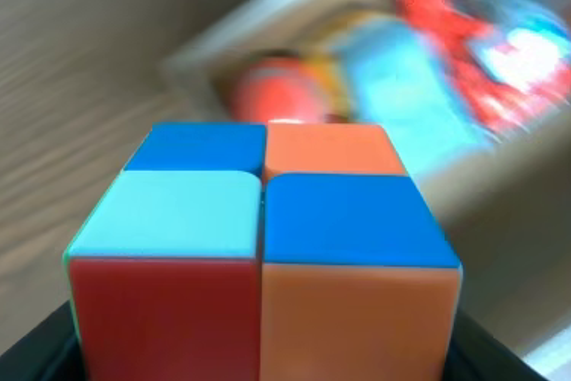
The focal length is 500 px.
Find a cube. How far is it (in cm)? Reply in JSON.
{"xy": [363, 275], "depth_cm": 6.2}
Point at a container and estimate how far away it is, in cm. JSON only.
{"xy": [570, 209], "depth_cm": 29.1}
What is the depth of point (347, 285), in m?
0.062
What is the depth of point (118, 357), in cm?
6.8
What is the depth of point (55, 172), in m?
0.328
